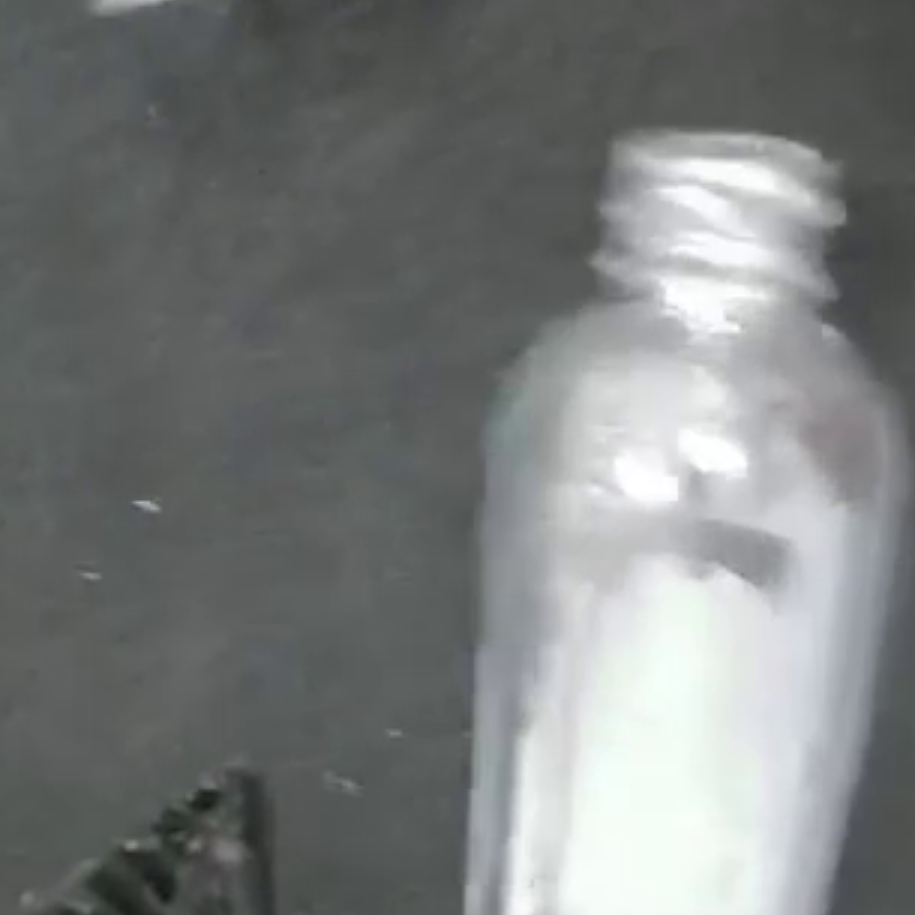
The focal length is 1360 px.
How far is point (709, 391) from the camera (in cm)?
16.3
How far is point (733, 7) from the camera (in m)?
0.15
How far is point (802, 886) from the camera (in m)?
0.19
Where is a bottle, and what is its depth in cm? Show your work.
Location: (700, 457)
Endpoints: (480, 632), (876, 652)
Apparent span = √((876 - 480)² + (652 - 632)²) = 397 px
Actual span ≈ 5.1 cm
Distance = focal length × actual span / apparent span = 1360 × 5.1 / 397 = 17.5 cm
